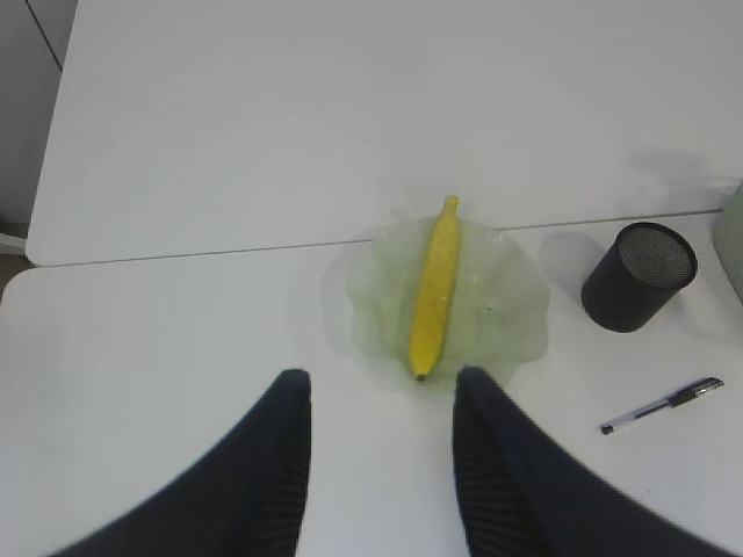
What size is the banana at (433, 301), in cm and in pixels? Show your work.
Actual size ≈ 19.7 cm
Edge pixels: (420, 380), (451, 196)
Size in the image = √((451 − 420)² + (380 − 196)²) = 187 px
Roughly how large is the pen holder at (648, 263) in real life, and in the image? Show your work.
Actual size ≈ 12.5 cm
Edge pixels: (593, 319), (678, 234)
Size in the image = √((678 − 593)² + (319 − 234)²) = 120 px
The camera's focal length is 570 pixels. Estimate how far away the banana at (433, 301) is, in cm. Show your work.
Depth = focal length × actual size / size in the image = 570 × 19.7 / 187 = 60.0 cm
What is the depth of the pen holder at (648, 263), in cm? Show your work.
Depth = focal length × actual size / size in the image = 570 × 12.5 / 120 = 59.4 cm
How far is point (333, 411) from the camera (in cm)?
58.3
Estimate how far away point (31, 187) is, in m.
1.425
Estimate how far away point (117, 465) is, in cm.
54.4
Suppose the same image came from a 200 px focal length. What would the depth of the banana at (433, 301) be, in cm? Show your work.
Depth = focal length × actual size / size in the image = 200 × 19.7 / 187 = 21.1 cm
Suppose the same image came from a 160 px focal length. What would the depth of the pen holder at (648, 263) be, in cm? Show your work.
Depth = focal length × actual size / size in the image = 160 × 12.5 / 120 = 16.7 cm
